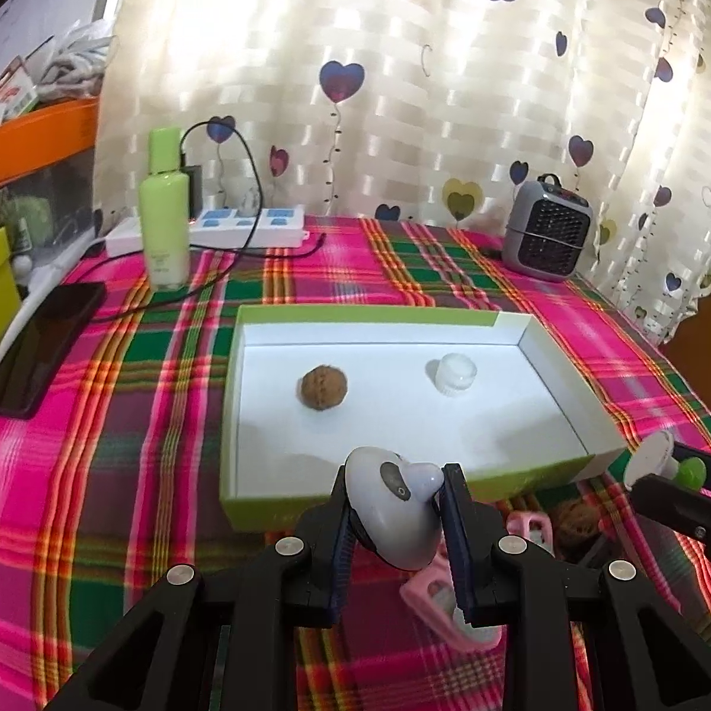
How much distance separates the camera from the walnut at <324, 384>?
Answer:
About 8.3 in from the camera.
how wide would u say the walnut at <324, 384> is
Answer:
roughly 1.1 in
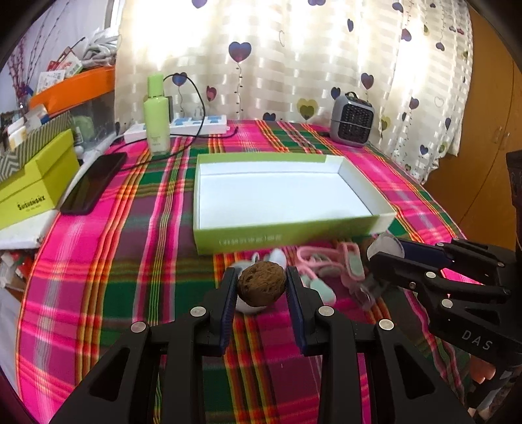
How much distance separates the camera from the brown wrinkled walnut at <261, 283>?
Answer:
About 4.0 in from the camera.
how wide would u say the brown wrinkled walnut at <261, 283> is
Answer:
roughly 1.0 in
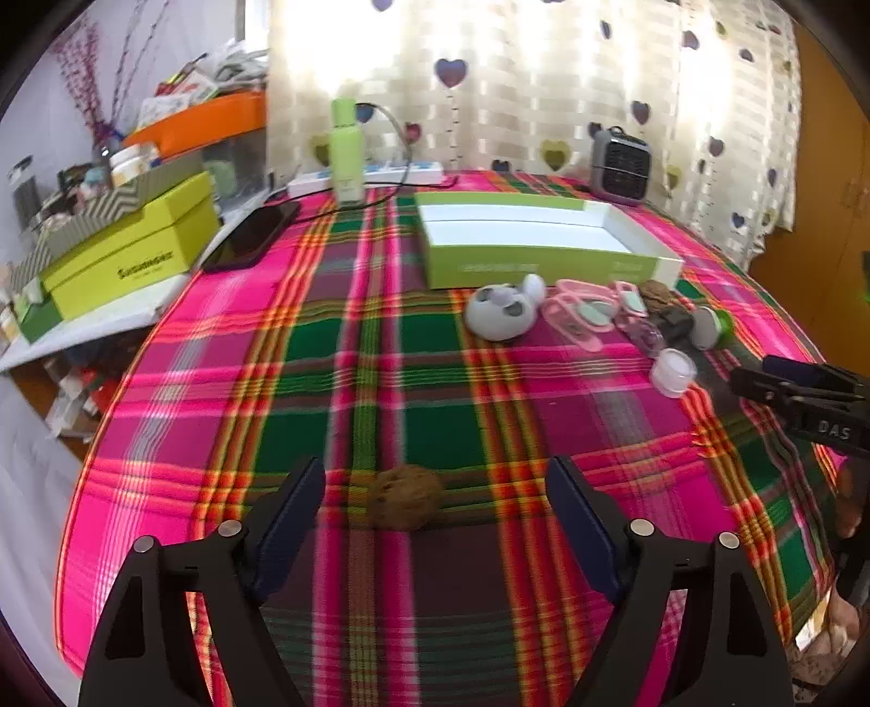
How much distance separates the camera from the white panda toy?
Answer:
About 7.8 in from the camera.
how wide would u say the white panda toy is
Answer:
roughly 1.3 in
